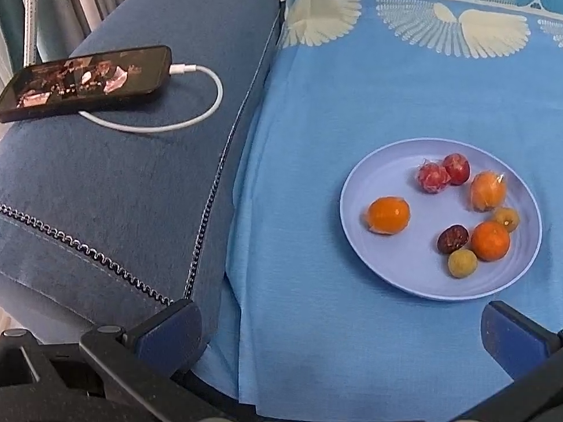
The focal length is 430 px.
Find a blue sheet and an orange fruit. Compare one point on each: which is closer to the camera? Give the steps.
Blue sheet: at (332, 344), depth ≈ 33.4 cm
Orange fruit: at (489, 240), depth ≈ 36.9 cm
Comparison: 33.4 < 36.9
Closer to the camera: blue sheet
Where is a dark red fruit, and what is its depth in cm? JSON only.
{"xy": [457, 167], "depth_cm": 43.0}
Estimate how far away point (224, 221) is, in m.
0.385
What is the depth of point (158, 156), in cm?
30.6
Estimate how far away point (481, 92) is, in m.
0.556
